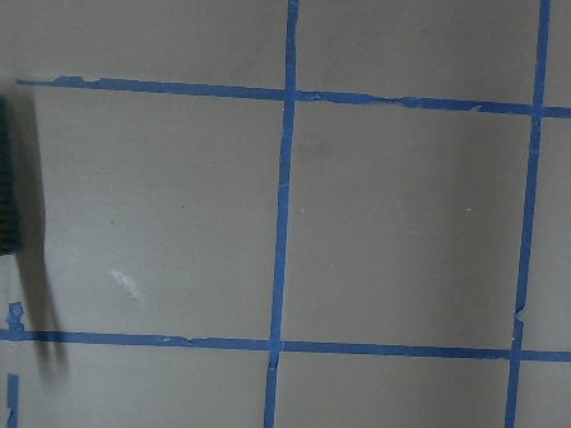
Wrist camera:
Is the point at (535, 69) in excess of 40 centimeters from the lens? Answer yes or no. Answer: Yes.
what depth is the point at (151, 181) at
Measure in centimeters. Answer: ~53.1 centimeters.
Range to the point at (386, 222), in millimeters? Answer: ~537 millimeters.
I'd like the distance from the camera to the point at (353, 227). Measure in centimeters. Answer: ~53.6 centimeters.
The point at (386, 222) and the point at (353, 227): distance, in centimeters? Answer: ~3.1 centimeters.
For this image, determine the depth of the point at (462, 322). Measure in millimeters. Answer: ~544 millimeters.
